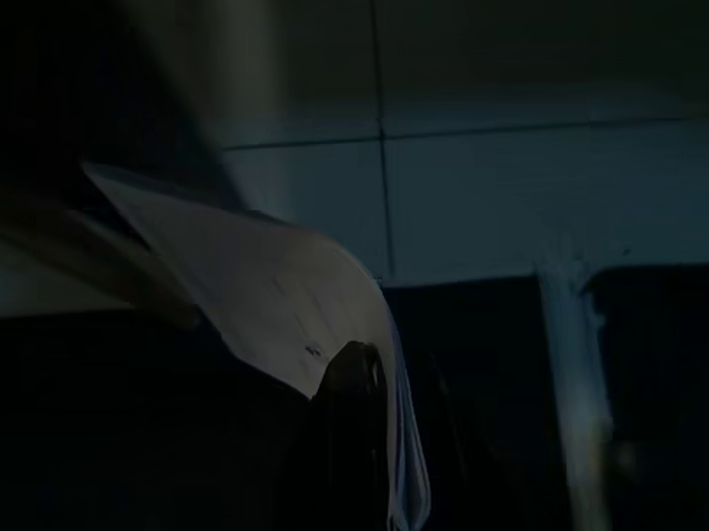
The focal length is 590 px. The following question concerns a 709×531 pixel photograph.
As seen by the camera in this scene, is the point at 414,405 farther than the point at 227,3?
No

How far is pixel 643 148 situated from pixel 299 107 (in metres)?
0.461

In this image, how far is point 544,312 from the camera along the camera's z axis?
710 mm

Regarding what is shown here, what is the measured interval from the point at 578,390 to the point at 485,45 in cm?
46.6

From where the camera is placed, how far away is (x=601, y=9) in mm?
835

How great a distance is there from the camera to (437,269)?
2.352 ft

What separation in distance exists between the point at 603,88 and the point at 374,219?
370mm

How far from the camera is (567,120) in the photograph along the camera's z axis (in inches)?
31.54

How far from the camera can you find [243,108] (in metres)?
0.763

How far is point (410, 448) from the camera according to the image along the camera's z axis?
0.081 meters

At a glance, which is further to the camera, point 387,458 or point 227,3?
point 227,3

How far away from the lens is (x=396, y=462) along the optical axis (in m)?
0.081

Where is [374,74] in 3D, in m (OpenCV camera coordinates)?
(0.026, -0.255, 0.789)

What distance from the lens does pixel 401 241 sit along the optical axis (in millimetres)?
728

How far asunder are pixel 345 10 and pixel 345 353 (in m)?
0.795

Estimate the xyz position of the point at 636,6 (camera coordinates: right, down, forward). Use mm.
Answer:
(389, -359, 842)
